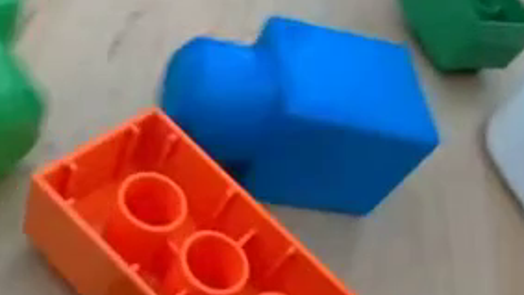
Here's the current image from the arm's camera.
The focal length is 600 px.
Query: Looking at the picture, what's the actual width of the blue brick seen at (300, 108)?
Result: 0.043 m.
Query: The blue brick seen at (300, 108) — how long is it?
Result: 0.064 m.
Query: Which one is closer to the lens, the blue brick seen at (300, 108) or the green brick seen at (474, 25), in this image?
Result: The blue brick.
